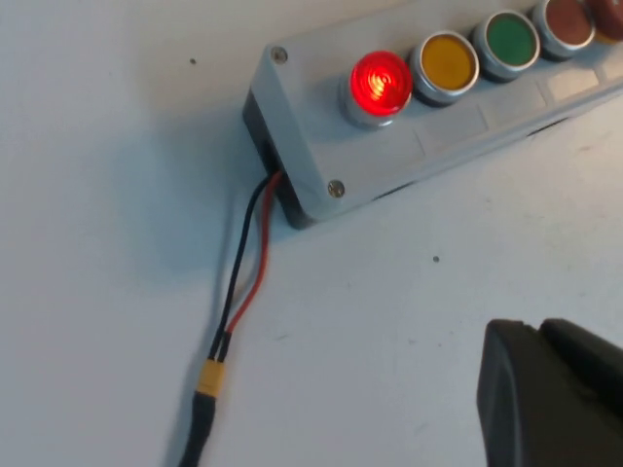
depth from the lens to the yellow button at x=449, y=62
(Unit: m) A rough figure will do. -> 0.25 m
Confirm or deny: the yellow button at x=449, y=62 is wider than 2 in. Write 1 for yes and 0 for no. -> 0
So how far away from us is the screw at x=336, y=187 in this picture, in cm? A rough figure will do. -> 24 cm
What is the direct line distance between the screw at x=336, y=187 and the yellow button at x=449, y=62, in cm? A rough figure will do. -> 7 cm
